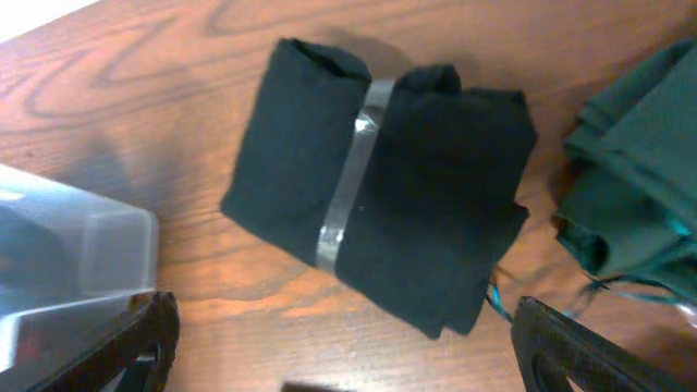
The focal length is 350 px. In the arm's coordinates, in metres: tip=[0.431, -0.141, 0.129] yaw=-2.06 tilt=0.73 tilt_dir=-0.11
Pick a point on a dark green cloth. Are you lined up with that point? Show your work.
Dark green cloth: pixel (631, 186)
Spot straight below the gripper: (406, 302)
Gap right in the picture ≈ 0.106 m
Gap up in the picture ≈ 0.053 m
Picture right, in the arm's axes = (cos(yaw), sin(yaw)) = (cos(-2.06), sin(-2.06)) = (-0.470, -0.883)
Picture up, in the arm's axes = (-sin(yaw), cos(yaw)) = (0.883, -0.470)
Move = gap right × picture right + gap up × picture up = 0.106 × (-0.470, -0.883) + 0.053 × (0.883, -0.470) = (-0.003, -0.119) m
Goal = tip + move = (0.431, -0.141) + (-0.003, -0.119) = (0.428, -0.260) m
Distance to move = √((-0.003)² + (-0.119)²) = 0.119 m
Lined up (within 0.02 m)? 0.119 ≥ 0.02, so no
